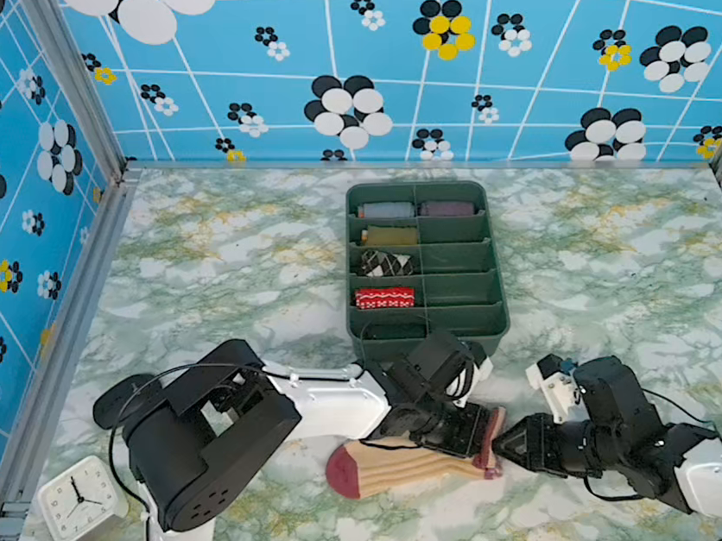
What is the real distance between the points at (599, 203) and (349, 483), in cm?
67.0
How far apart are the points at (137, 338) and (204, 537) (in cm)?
47.8
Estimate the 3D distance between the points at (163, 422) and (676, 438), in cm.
50.5
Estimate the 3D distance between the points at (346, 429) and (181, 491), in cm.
19.7
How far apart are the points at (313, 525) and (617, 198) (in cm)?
76.7
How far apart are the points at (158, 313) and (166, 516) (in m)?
0.589
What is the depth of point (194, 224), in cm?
113.5
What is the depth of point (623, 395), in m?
0.690
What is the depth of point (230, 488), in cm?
49.4
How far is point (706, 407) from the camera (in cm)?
91.8
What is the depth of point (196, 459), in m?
0.484
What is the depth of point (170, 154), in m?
1.254
